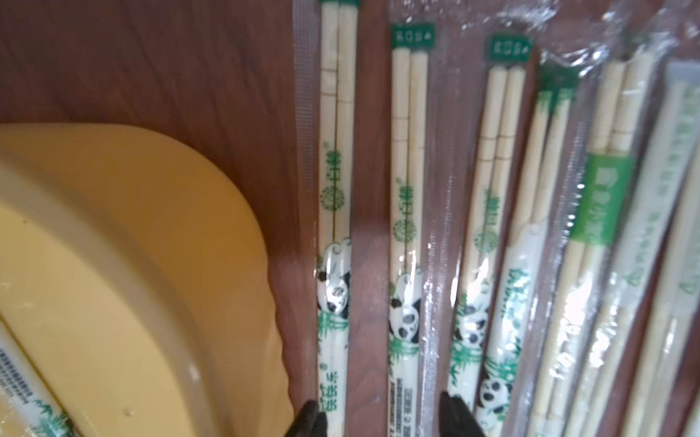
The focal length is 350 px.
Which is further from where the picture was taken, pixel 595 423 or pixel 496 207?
pixel 595 423

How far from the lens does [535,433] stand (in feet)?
0.48

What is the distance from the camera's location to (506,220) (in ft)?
0.38

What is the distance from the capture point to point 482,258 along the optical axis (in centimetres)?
11.9

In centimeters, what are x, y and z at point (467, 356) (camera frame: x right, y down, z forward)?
(4.6, 5.0, 13.4)

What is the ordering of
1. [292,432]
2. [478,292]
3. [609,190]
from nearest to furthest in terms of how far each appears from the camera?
[292,432], [609,190], [478,292]

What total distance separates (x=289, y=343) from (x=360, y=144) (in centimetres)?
7.9

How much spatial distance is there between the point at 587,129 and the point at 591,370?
0.297 feet

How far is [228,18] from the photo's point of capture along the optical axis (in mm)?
103

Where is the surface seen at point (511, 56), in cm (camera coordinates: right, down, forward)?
(4.6, -4.4, 9.4)

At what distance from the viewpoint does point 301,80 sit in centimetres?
10.6

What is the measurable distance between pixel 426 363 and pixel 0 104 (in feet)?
0.55

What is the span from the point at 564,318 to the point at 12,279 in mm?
203

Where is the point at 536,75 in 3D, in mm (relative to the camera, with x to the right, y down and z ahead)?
(54, -39, 95)

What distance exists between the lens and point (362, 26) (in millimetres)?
98

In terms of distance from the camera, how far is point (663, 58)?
0.09 m

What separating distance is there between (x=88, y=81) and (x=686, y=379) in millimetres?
236

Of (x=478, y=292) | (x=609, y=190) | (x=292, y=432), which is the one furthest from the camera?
(x=478, y=292)

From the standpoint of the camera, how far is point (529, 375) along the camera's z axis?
13.7cm

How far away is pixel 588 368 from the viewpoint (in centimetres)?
13.0

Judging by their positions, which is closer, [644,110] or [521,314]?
[644,110]

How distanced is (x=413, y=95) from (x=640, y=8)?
65 mm

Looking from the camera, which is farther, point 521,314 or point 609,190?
point 521,314
